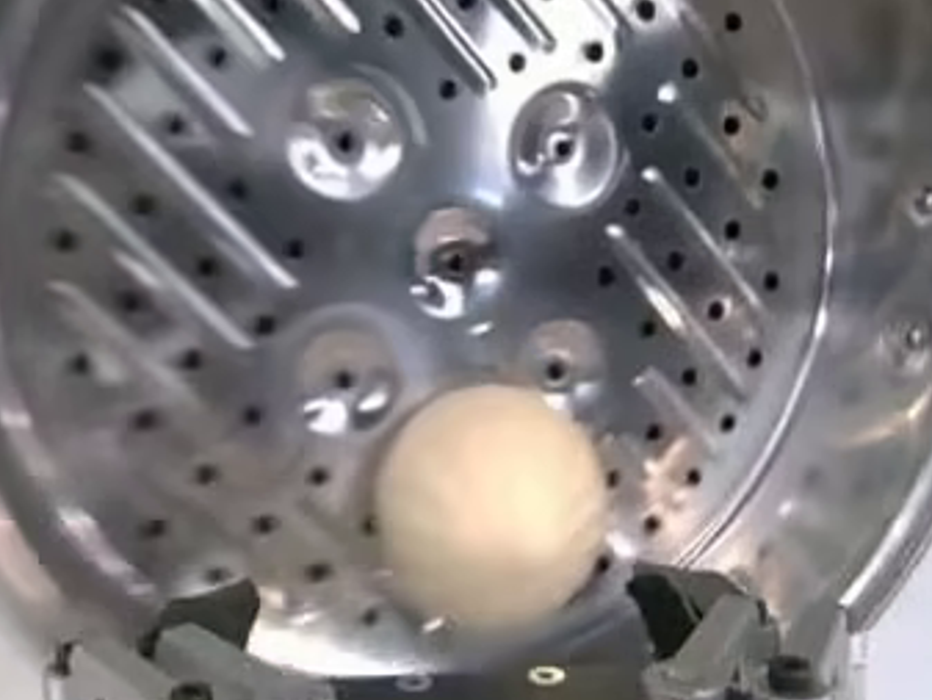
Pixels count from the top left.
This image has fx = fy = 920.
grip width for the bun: 72 mm.
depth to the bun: 270 mm.
